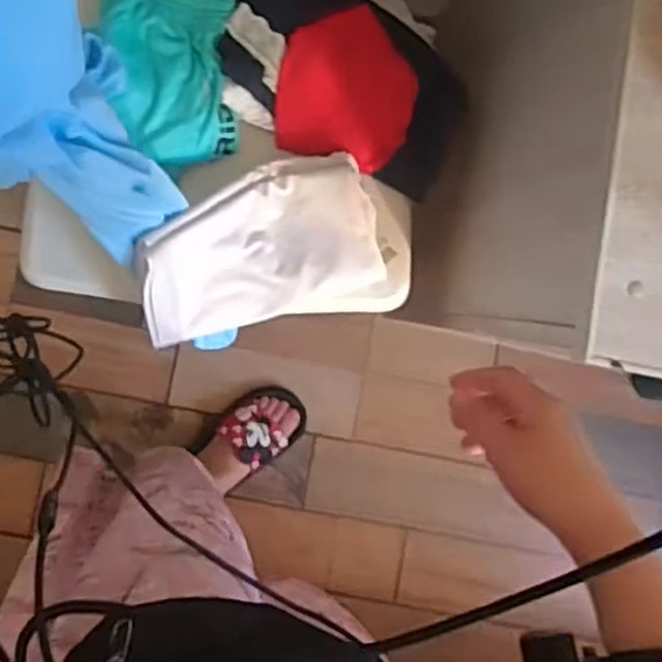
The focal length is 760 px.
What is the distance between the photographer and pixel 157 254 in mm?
728

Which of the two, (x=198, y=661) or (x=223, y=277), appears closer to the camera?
(x=198, y=661)

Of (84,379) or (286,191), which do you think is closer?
(286,191)

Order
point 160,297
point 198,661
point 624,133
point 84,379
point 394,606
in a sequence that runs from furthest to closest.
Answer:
point 394,606 → point 84,379 → point 160,297 → point 624,133 → point 198,661

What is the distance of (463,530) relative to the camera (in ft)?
4.205

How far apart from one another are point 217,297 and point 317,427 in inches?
20.81

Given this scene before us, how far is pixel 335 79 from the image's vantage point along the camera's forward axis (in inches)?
31.08

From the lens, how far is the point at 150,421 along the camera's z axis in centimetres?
123.2

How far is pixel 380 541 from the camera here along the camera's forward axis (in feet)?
4.384

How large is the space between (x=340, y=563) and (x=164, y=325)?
0.685m

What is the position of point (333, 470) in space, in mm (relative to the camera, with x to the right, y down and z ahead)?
(-1, 219, 1290)

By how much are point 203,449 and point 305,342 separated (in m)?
0.237

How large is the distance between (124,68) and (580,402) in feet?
3.537

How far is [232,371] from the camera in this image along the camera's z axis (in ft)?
4.098

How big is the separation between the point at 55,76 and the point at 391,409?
92.2 cm

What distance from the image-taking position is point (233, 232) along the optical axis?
78.9 cm

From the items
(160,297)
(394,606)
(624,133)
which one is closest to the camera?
(624,133)

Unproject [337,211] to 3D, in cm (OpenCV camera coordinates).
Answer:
(0.5, -12.9, 80.6)

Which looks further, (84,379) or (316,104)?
(84,379)

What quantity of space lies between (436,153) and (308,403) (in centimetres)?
55.1

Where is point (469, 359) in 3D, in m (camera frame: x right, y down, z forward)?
(0.217, 0.039, 1.277)

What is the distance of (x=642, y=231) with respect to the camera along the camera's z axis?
53.5 centimetres

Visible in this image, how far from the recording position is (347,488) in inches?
50.85
